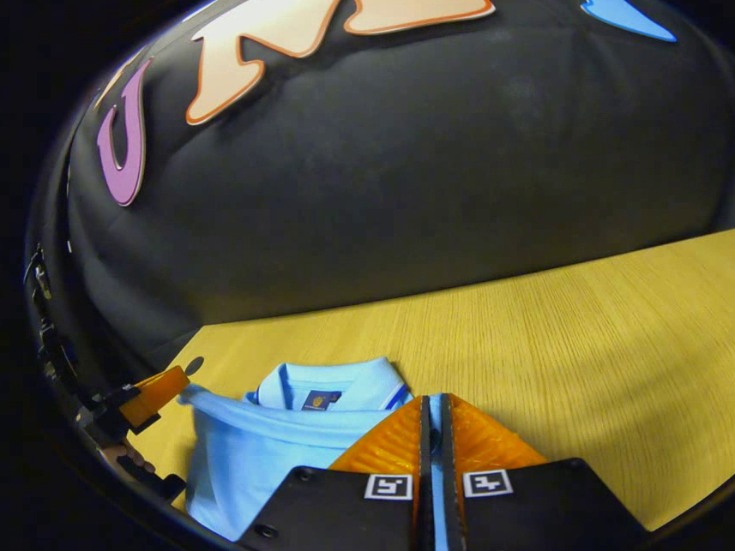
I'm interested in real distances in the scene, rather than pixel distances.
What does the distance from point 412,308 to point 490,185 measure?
0.18 meters

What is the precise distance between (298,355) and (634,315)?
364mm

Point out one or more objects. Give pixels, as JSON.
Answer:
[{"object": "shirt", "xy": [255, 459]}]

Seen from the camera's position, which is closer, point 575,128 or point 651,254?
point 575,128

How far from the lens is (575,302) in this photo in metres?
0.20

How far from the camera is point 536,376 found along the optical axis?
0.522 ft

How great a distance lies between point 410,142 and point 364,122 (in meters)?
0.05

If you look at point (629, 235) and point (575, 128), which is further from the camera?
point (629, 235)

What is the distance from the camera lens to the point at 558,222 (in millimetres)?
225

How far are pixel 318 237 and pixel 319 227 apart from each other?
1.5 cm

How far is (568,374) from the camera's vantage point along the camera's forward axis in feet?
0.47

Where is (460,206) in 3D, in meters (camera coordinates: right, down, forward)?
(0.089, -0.077, 0.248)

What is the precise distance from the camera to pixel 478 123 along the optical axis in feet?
0.64

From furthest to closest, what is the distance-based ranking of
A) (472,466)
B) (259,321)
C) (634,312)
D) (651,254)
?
(259,321) → (651,254) → (634,312) → (472,466)

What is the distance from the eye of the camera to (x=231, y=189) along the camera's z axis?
30.1 cm

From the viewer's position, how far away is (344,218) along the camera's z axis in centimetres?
28.9

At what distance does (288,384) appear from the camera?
274 millimetres

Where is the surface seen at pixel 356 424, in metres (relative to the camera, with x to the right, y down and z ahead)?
(-0.015, 0.122, 0.174)
